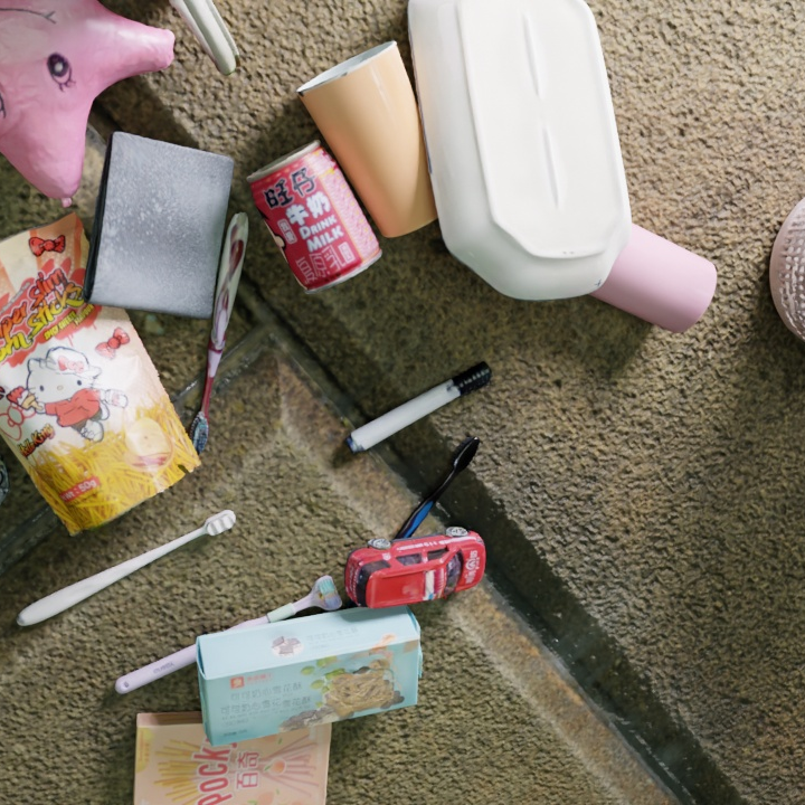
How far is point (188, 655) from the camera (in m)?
0.809
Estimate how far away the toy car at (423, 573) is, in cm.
83.0
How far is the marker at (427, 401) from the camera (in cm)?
82.3
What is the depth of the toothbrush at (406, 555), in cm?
84.7
